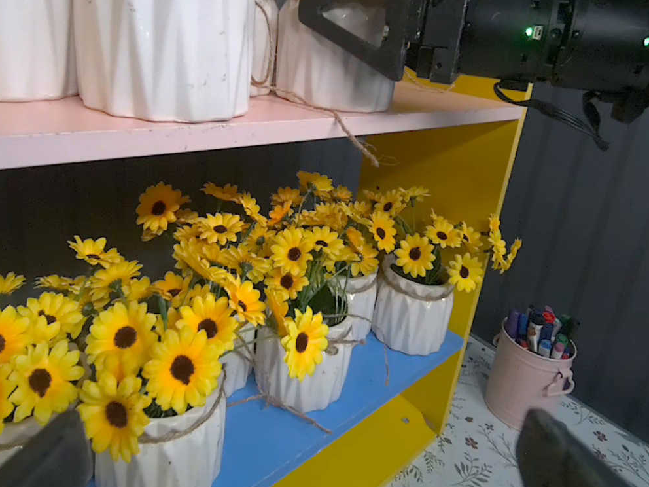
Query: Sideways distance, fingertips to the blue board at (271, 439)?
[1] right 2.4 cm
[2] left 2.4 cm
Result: [2]
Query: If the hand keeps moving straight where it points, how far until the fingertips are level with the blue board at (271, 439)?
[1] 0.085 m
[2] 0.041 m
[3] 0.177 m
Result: [3]
